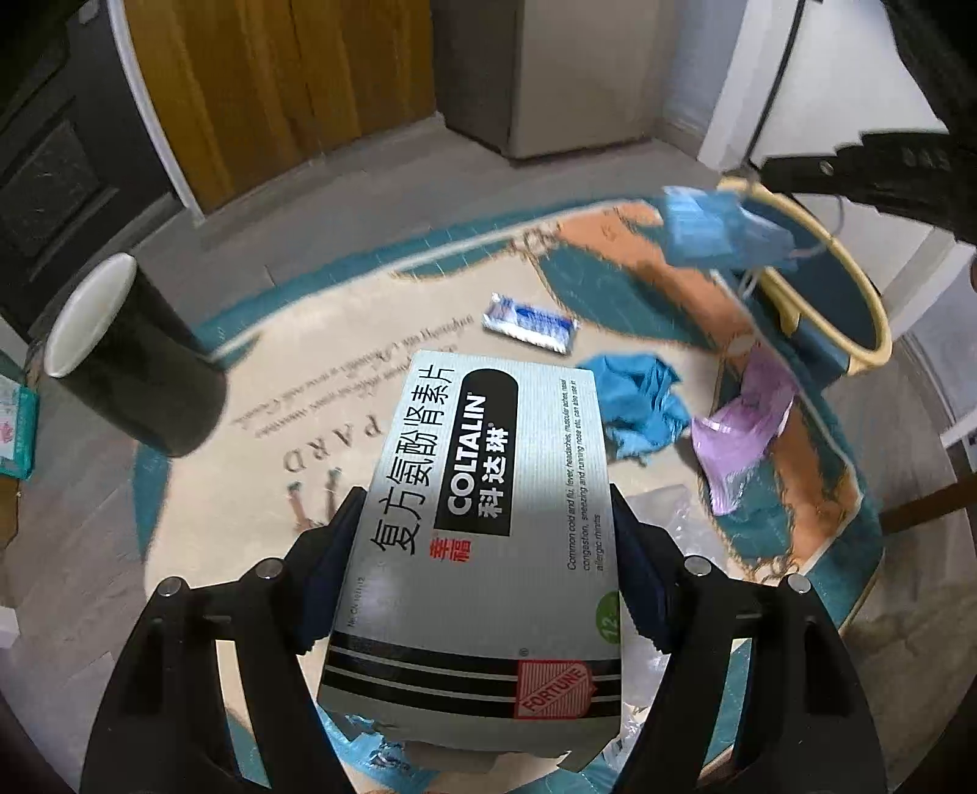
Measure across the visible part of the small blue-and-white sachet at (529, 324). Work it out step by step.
Real size ≈ 5.7 cm
Edge pixels: (486, 310), (574, 339)
Size in the image = sqrt((574 - 486)^2 + (339 - 310)^2) = 93 px
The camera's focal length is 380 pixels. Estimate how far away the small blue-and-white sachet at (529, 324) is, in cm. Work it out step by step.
Distance = focal length * real size / size in the image = 380 * 5.7 / 93 = 23.3 cm
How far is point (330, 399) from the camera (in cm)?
21.1
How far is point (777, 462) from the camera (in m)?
0.191
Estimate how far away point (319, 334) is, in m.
0.229
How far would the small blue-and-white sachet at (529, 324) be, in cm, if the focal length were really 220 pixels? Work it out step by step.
Distance = focal length * real size / size in the image = 220 * 5.7 / 93 = 13.5 cm
